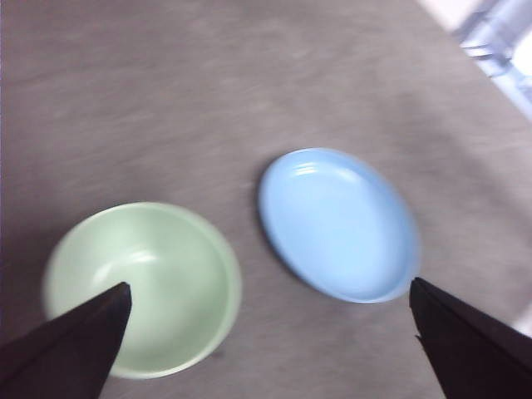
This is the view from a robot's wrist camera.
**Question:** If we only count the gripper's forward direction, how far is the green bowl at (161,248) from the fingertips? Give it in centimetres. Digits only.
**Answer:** 20.8

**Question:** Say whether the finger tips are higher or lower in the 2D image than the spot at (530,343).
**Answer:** higher

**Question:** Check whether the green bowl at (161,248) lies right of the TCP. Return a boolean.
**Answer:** false

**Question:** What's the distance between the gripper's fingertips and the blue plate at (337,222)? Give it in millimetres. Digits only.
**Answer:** 348

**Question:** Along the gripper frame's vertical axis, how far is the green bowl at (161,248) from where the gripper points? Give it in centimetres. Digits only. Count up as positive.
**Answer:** -9.5

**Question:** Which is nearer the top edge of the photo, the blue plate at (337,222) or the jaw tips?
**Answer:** the blue plate at (337,222)

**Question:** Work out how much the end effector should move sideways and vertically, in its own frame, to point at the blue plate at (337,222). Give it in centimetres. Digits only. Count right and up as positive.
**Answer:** 7.8, -11.7

